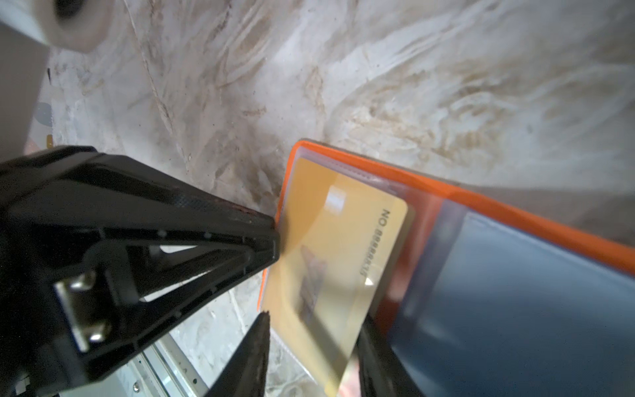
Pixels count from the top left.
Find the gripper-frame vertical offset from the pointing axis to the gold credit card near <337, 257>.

Move 2.6 cm up.

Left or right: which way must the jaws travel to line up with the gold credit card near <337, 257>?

Confirmed: right.

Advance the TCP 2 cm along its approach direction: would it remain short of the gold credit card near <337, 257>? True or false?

false

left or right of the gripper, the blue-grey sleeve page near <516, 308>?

Right.

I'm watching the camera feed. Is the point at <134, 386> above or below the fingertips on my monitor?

The point at <134, 386> appears below the fingertips in the image.

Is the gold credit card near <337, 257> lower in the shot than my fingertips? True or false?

False.

